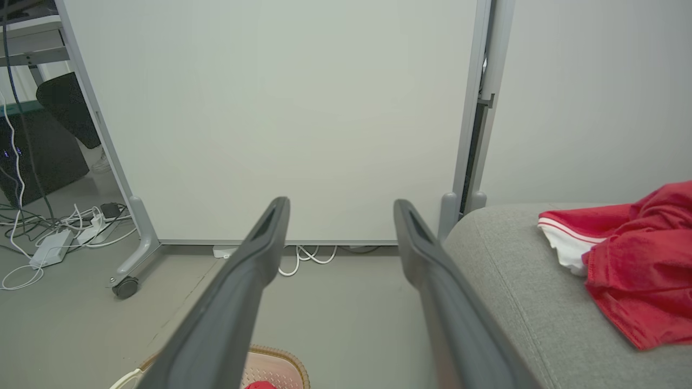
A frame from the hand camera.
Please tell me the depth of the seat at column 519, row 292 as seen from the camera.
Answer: 29.2 cm
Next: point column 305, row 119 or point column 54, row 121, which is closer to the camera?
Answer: Point column 305, row 119
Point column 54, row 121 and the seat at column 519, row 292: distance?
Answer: 239.9 cm
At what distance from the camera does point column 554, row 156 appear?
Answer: 65.7 cm
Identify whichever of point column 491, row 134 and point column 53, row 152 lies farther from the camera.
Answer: Point column 53, row 152
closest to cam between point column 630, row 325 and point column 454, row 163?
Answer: Point column 630, row 325
